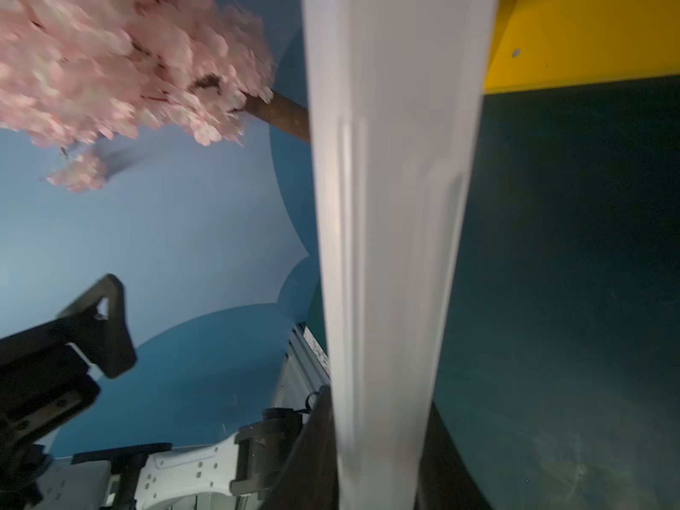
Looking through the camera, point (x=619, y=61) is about 220 millimetres away.
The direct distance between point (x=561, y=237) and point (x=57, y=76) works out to 515 millimetres.
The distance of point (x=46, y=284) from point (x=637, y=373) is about 796 millimetres.
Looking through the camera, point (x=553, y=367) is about 228 millimetres away.
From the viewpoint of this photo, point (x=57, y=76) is 306 millimetres away.
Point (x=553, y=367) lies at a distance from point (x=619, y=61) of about 252 millimetres.
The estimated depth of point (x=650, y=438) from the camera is 174 millimetres.
